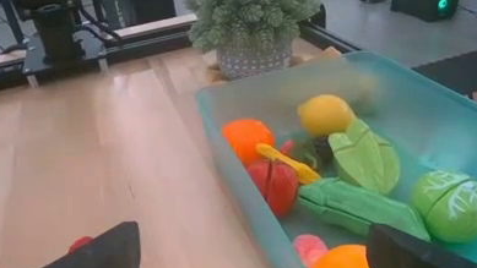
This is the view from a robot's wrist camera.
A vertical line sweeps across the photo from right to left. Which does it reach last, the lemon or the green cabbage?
the lemon
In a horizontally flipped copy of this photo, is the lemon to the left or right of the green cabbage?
right
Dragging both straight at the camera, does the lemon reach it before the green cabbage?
no
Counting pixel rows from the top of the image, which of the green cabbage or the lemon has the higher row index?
the green cabbage
